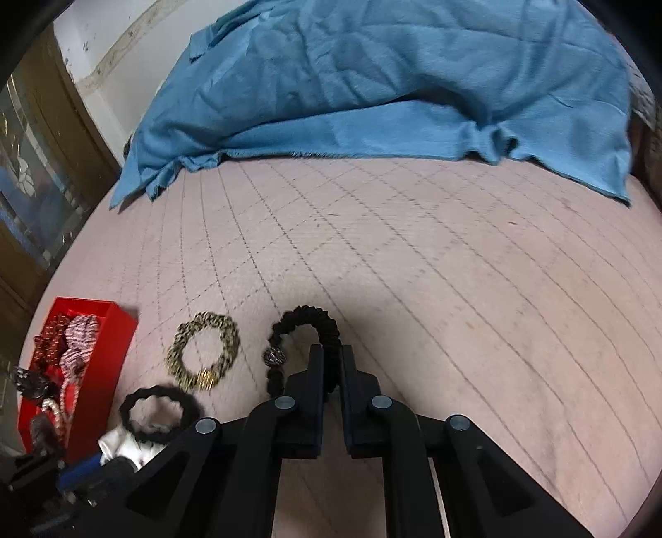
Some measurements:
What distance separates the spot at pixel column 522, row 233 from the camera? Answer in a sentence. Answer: The depth is 15.2 cm.
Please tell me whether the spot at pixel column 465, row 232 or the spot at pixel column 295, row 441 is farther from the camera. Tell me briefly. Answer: Looks like the spot at pixel column 465, row 232.
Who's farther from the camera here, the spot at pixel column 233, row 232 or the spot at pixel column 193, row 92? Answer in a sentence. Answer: It's the spot at pixel column 193, row 92.
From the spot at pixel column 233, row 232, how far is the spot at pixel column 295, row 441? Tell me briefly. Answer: Best guess: 20.6 cm.
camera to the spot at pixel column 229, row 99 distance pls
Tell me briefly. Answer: Roughly 28.2 cm.
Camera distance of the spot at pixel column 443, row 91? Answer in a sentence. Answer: It's 21.6 cm away.
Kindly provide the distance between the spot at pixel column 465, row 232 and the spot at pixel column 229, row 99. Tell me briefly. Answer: approx 36.2 cm
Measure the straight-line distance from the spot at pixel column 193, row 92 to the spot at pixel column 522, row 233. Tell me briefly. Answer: Best guess: 49.5 cm.
